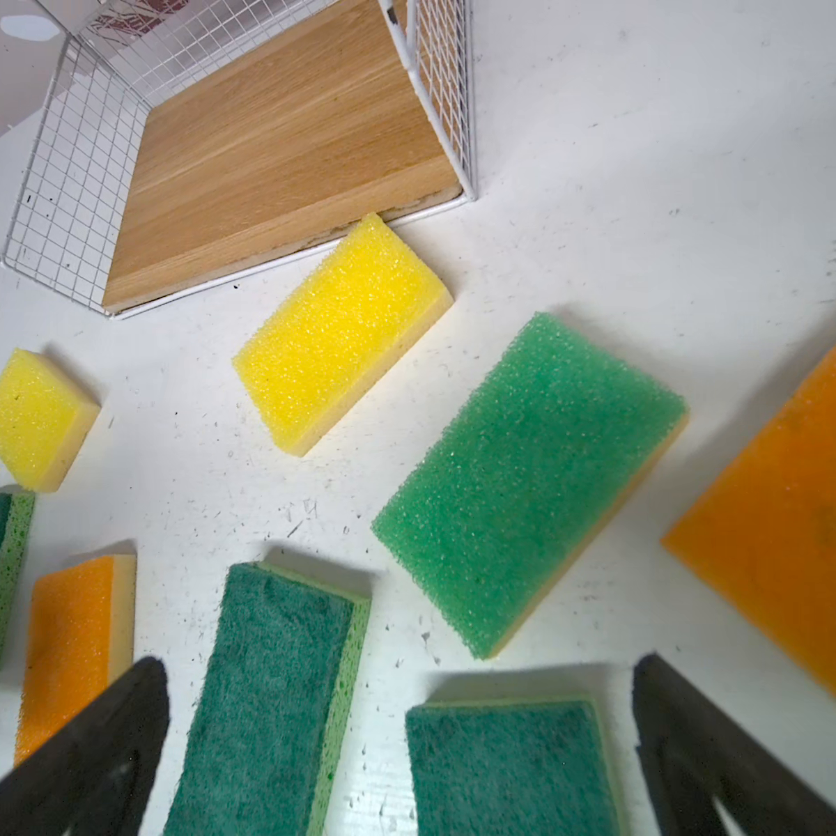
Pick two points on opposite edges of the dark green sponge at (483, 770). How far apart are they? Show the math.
Real size ≈ 6.7 cm
Opposite edges: (412, 772), (606, 767)
Size in the image = sqrt((606 - 412)^2 + (772 - 767)^2) = 194 px
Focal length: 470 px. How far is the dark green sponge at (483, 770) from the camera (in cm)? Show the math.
Depth = focal length * real size / size in the image = 470 * 6.7 / 194 = 16.2 cm
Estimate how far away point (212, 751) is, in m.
0.211
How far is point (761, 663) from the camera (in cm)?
15.4
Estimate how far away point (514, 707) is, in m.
0.166
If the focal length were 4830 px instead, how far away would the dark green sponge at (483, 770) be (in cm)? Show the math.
Depth = focal length * real size / size in the image = 4830 * 6.7 / 194 = 166.8 cm
